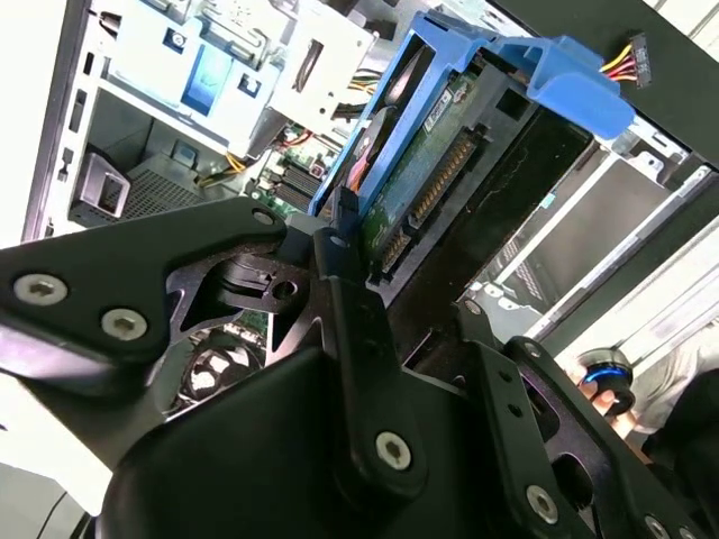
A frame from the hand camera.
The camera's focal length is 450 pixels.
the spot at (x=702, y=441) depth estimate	77 centimetres
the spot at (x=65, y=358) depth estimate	6 centimetres
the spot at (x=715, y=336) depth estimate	74 centimetres
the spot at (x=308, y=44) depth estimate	23 centimetres
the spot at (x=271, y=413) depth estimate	7 centimetres
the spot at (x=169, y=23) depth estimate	22 centimetres
